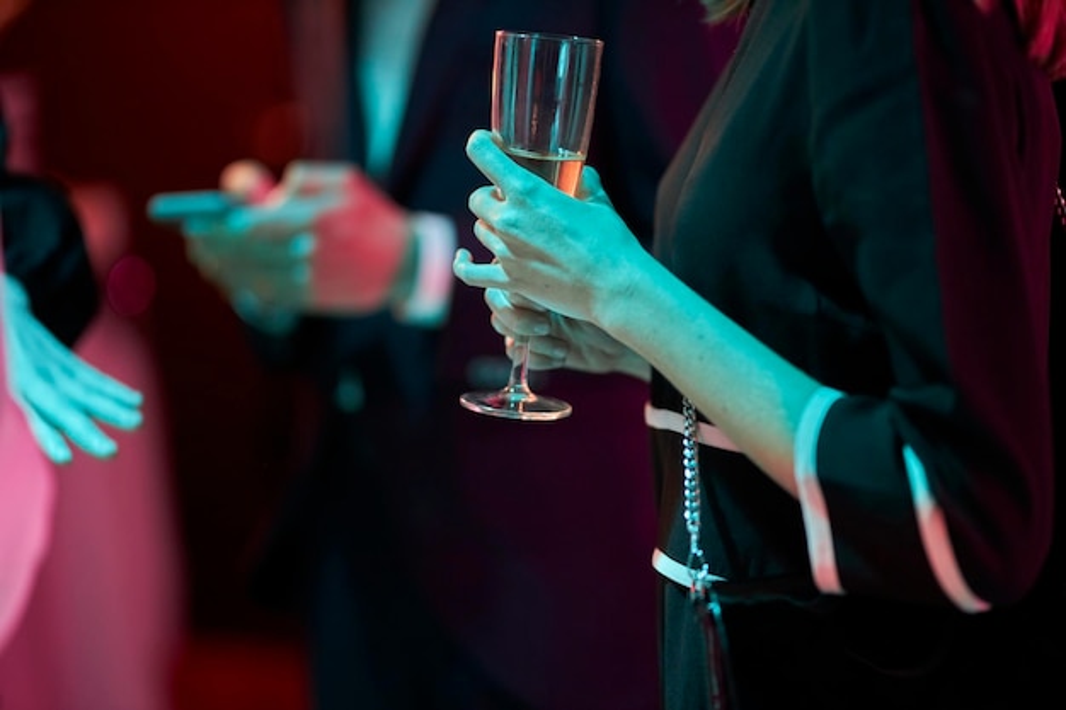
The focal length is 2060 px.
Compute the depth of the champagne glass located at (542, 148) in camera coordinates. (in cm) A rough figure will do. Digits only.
104
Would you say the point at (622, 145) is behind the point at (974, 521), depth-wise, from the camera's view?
yes
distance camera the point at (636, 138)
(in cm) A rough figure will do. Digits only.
144
